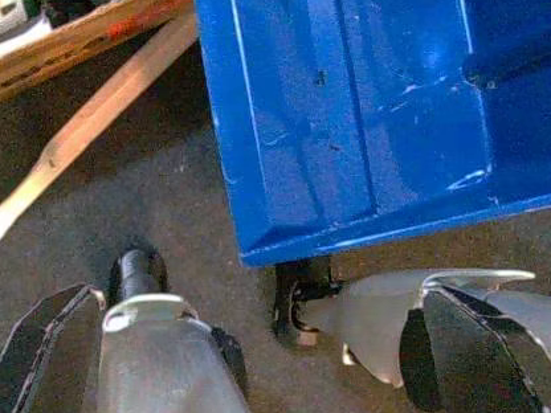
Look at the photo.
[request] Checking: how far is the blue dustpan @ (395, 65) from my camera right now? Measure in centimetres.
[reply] Its depth is about 53.7 cm.
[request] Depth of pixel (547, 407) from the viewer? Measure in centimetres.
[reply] 7.4 cm.
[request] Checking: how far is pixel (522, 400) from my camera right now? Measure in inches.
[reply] That's 3.1 in.
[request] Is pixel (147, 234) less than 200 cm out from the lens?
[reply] yes
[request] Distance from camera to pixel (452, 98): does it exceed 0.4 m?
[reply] yes
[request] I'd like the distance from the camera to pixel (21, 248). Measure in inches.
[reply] 23.6 in from the camera.
